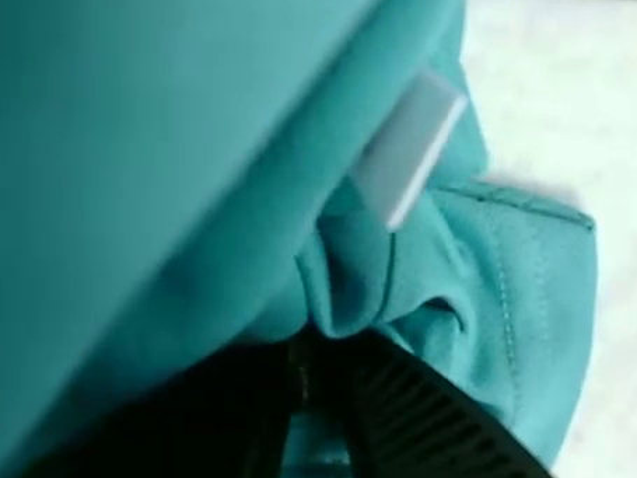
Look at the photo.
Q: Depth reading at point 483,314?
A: about 9.2 centimetres
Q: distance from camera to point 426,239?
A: about 8.3 centimetres
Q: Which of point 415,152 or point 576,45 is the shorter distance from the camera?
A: point 415,152
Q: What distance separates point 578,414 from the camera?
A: about 11.2 centimetres
